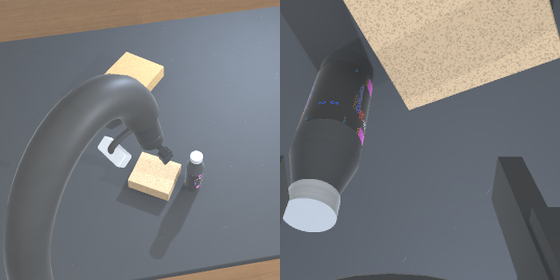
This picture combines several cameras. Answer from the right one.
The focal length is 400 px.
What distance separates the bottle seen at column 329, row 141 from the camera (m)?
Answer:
~0.230 meters
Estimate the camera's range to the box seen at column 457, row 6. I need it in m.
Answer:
~0.237 meters
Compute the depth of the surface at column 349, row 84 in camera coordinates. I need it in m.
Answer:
~0.271 meters
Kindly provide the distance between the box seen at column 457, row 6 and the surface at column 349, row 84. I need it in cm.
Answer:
~9.0 centimeters
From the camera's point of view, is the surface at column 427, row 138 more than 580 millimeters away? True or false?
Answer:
False
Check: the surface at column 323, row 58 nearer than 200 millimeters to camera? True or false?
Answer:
False
